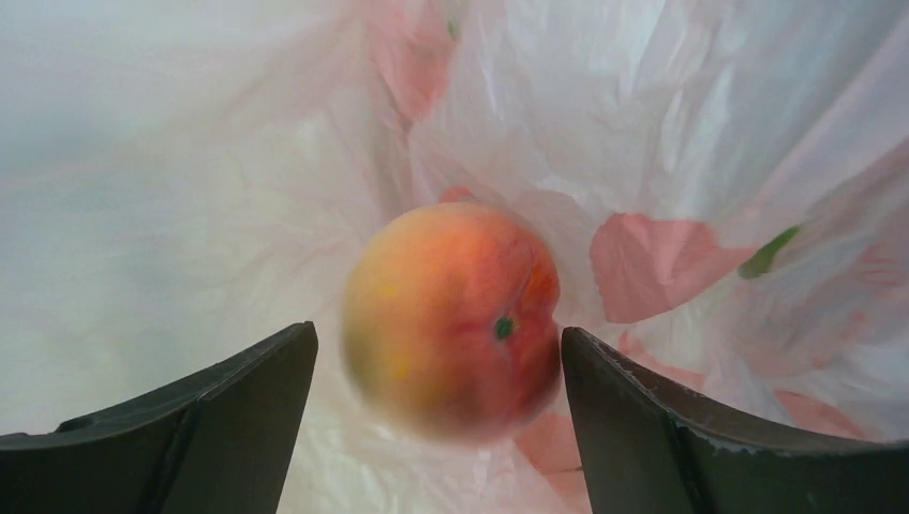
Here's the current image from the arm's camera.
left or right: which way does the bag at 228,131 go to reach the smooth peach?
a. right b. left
a.

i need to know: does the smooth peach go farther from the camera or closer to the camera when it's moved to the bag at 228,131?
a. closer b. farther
b.

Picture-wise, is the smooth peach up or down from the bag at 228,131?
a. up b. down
b.

